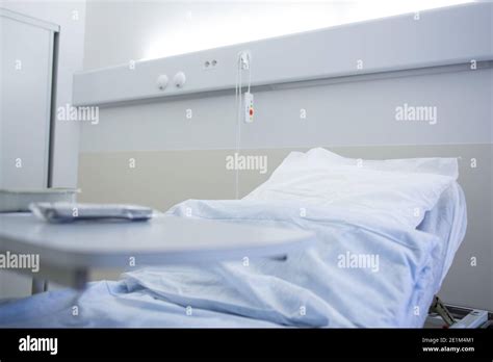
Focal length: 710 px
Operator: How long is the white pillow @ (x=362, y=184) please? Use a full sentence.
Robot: The object referred to as the white pillow @ (x=362, y=184) is roughly 0.68 m long.
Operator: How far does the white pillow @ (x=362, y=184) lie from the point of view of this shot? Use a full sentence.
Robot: Seen from the camera, the white pillow @ (x=362, y=184) lies at a depth of 2.34 m.
